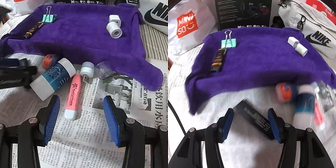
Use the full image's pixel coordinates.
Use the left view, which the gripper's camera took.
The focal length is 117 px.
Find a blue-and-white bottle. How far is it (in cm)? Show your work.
Pixel: (53, 79)
Endpoints: (35, 93), (72, 64)
Apparent size = √((72 - 35)² + (93 - 64)²) = 47 px
Actual size ≈ 7.4 cm
Distance = focal length · actual size / apparent size = 117 · 7.4 / 47 = 18.4 cm
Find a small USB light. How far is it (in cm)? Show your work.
Pixel: (87, 71)
Endpoints: (85, 82), (88, 61)
Apparent size = √((88 - 85)² + (82 - 61)²) = 21 px
Actual size ≈ 3.6 cm
Distance = focal length · actual size / apparent size = 117 · 3.6 / 21 = 20.1 cm
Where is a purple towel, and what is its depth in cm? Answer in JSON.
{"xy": [79, 38], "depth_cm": 27.3}
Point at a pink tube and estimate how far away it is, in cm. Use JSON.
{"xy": [72, 97], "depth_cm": 17.6}
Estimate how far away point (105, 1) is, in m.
0.376
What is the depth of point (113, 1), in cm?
42.4
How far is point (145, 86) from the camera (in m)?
0.179
